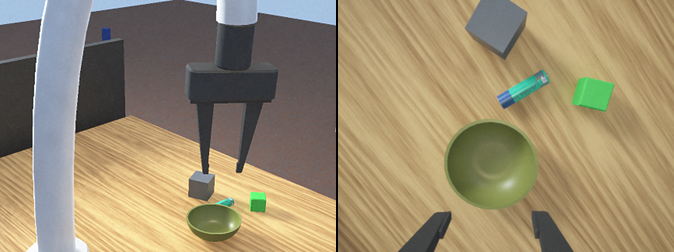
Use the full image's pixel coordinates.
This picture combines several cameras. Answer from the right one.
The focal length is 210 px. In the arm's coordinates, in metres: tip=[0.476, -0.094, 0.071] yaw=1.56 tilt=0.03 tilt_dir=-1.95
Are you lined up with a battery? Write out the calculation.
Battery: at (524, 88)
Spot straight below the gripper: (502, 156)
Error right in the picture ≈ 0.022 m
Error up in the picture ≈ 0.067 m
Picture right, in the arm's axes = (cos(yaw), sin(yaw)) = (cos(1.56), sin(1.56)) = (0.011, 1.000)
Picture up, in the arm's axes = (-sin(yaw), cos(yaw)) = (-1.000, 0.011)
Move = error right × picture right + error up × picture up = 0.022 × (0.011, 1.000) + 0.067 × (-1.000, 0.011) = (-0.067, 0.023) m
Goal = tip + move = (0.476, -0.094) + (-0.067, 0.023) = (0.409, -0.071) m
Length of the move = √((-0.067)² + 0.023²) = 0.071 m
Lined up (within 0.02 m)? 0.071 ≥ 0.02, so no
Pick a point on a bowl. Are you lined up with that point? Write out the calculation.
Bowl: at (491, 164)
Spot straight below the gripper: (502, 156)
Error right in the picture ≈ -0.012 m
Error up in the picture ≈ -0.008 m
Picture right, in the arm's axes = (cos(yaw), sin(yaw)) = (cos(1.56), sin(1.56)) = (0.011, 1.000)
Picture up, in the arm's axes = (-sin(yaw), cos(yaw)) = (-1.000, 0.011)
Move = error right × picture right + error up × picture up = -0.012 × (0.011, 1.000) + (-0.008) × (-1.000, 0.011) = (0.008, -0.012) m
Goal = tip + move = (0.476, -0.094) + (0.008, -0.012) = (0.484, -0.106) m
Length of the move = √(0.008² + (-0.012)²) = 0.014 m
Lined up (within 0.02 m)? 0.014 < 0.02, so yes
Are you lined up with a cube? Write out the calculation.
Cube: at (593, 94)
Spot straight below the gripper: (502, 156)
Error right in the picture ≈ 0.080 m
Error up in the picture ≈ 0.062 m
Picture right, in the arm's axes = (cos(yaw), sin(yaw)) = (cos(1.56), sin(1.56)) = (0.011, 1.000)
Picture up, in the arm's axes = (-sin(yaw), cos(yaw)) = (-1.000, 0.011)
Move = error right × picture right + error up × picture up = 0.080 × (0.011, 1.000) + 0.062 × (-1.000, 0.011) = (-0.061, 0.081) m
Goal = tip + move = (0.476, -0.094) + (-0.061, 0.081) = (0.415, -0.013) m
Length of the move = √((-0.061)² + 0.081²) = 0.101 m
Lined up (within 0.02 m)? 0.101 ≥ 0.02, so no
